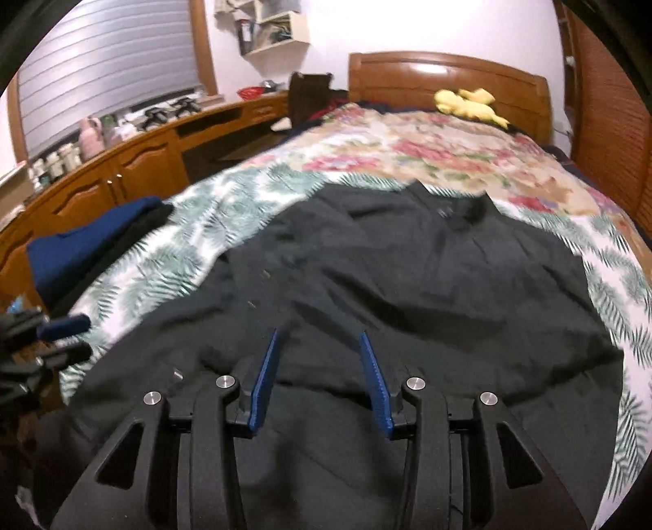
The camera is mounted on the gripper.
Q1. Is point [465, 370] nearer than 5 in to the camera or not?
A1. No.

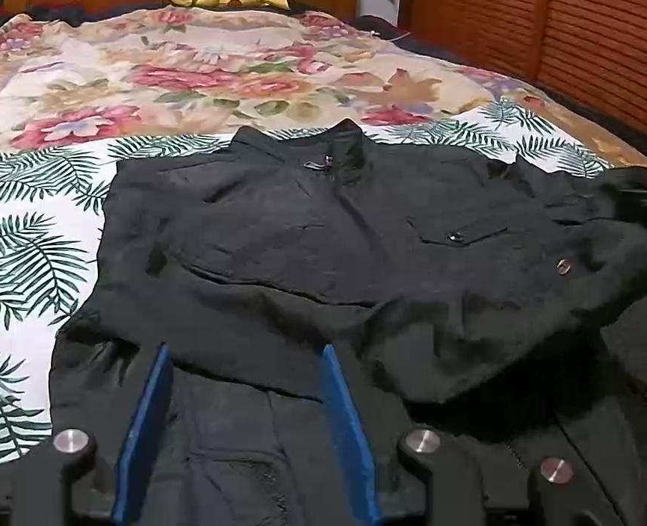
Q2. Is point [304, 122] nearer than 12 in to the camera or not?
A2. No.

